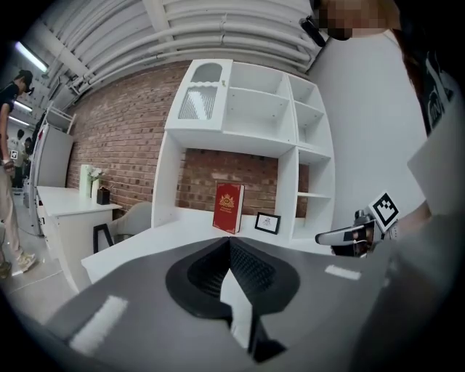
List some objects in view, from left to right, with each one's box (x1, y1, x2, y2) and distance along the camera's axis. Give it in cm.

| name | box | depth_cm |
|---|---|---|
| white shelf cabinet | [152, 60, 334, 249] | 49.7 |
| white side cabinet | [166, 60, 232, 131] | 50.7 |
| red book | [213, 183, 245, 234] | 61.1 |

